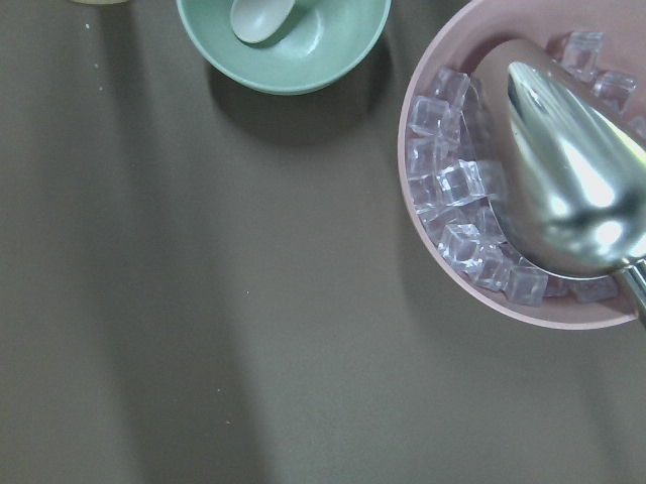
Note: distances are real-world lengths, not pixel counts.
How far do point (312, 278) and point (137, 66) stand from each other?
0.667 feet

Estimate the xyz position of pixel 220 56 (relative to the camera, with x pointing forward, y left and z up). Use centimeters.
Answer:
(30.6, 6.8, 12.1)

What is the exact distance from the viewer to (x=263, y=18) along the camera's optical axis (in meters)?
0.337

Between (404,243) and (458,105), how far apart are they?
10.6 cm

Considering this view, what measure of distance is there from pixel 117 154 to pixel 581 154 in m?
0.307

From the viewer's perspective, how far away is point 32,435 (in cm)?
33.9

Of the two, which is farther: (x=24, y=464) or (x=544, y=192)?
(x=24, y=464)

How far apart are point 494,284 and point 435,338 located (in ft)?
0.259

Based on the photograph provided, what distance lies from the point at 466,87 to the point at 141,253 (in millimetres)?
253

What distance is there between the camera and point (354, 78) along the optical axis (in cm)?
35.0

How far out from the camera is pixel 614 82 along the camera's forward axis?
1.008 ft

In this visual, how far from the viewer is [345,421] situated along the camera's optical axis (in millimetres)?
347

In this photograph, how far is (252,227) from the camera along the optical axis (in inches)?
13.62

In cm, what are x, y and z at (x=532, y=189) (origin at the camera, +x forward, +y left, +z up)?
(26.9, -12.0, 3.0)

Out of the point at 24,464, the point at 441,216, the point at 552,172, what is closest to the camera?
the point at 552,172

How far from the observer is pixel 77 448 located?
340 millimetres

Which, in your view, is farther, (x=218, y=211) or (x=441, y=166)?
(x=218, y=211)

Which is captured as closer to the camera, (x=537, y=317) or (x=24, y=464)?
(x=537, y=317)

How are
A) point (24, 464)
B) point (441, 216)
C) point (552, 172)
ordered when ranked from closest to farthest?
1. point (552, 172)
2. point (441, 216)
3. point (24, 464)

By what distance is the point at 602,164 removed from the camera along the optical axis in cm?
25.4

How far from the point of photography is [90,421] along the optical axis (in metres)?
0.341

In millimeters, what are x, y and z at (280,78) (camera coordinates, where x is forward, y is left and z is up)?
(330, 31, 115)

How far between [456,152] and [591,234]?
3.70 inches
